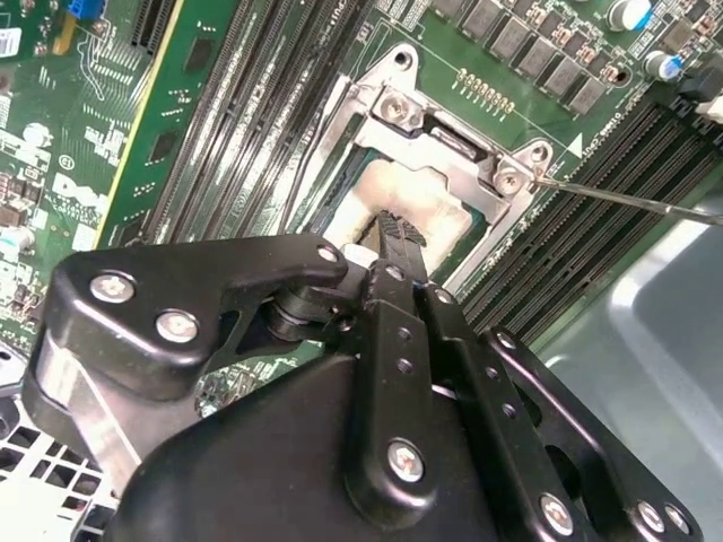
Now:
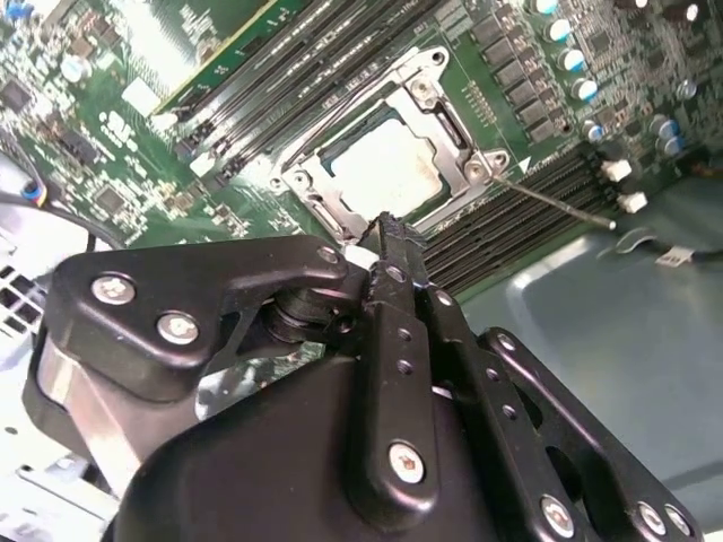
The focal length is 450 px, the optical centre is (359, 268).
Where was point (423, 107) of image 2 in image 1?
[408, 130]
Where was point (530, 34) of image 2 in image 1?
out of view
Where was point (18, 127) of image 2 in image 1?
out of view
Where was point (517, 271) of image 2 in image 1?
[616, 278]
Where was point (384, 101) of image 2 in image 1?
[354, 143]
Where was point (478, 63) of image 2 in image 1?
[460, 44]
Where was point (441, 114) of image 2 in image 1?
[435, 129]
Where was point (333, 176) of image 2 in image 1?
hidden
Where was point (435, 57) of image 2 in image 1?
[399, 59]
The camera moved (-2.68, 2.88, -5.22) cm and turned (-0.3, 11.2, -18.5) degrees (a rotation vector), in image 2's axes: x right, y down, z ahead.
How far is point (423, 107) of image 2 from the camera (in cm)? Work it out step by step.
In image 1: (408, 130)
Lens distortion: small
With the camera's turn undone = (408, 130) rotated by (0.3, -11.2, 18.5) degrees = (363, 138)
Shift in x = 363 - 423 = -60 px
Pixels from centre = 363 - 359 = 4 px
Depth = (focal length * move right - pixels from centre * move ahead) / shift = (450 * (-2.68) - 4 * (-5.22)) / (-60) = (-1206 - (-20.88)) / (-60) = -1185.12 / (-60) = 19.8 cm
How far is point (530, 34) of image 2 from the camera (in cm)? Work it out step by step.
In image 1: out of view, so can't triangulate
Estimated depth ≈ 18.6 cm
